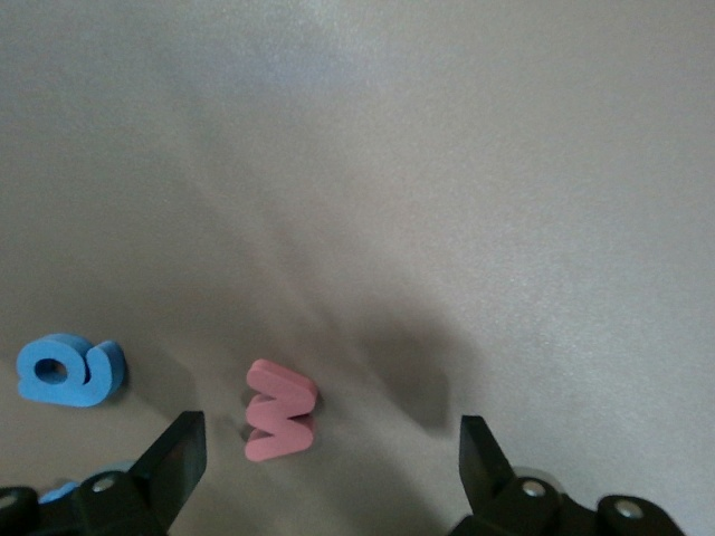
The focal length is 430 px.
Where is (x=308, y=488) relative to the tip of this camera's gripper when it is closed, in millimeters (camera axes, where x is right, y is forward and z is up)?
(-9, -2, -19)

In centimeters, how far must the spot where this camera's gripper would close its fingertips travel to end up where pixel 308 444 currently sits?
1.6

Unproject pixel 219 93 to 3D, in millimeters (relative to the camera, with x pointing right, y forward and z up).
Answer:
(-44, 135, 56)

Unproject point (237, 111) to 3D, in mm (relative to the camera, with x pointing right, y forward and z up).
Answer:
(-39, 136, 51)

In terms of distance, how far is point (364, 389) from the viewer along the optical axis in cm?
15.4

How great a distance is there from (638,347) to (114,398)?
0.615 feet

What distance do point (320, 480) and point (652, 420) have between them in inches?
4.85

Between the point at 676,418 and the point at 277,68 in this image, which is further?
the point at 676,418

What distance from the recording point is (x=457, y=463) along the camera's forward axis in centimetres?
15.9

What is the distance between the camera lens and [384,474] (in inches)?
6.32

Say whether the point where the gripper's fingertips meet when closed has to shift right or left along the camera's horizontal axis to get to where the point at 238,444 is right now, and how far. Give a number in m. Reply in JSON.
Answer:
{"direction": "left", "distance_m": 0.035}

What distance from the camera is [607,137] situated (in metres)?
0.14

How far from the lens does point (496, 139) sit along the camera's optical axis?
137 mm

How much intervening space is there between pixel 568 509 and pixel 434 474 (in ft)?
0.21

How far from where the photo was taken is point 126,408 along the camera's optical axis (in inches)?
6.18

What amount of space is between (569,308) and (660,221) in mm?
40

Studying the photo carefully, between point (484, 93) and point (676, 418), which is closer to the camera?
point (484, 93)

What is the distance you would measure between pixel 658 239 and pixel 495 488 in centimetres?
9.7

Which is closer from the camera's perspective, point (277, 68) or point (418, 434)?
point (277, 68)

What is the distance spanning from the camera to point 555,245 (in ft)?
0.47

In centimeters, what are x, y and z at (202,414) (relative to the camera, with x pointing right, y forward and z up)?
(-5.4, 14.8, -4.9)

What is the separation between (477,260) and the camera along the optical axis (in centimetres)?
14.4

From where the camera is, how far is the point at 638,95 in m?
0.13

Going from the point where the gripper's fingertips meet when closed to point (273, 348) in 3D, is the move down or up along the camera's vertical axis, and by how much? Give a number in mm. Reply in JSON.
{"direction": "up", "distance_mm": 36}

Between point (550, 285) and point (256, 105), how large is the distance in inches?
4.43
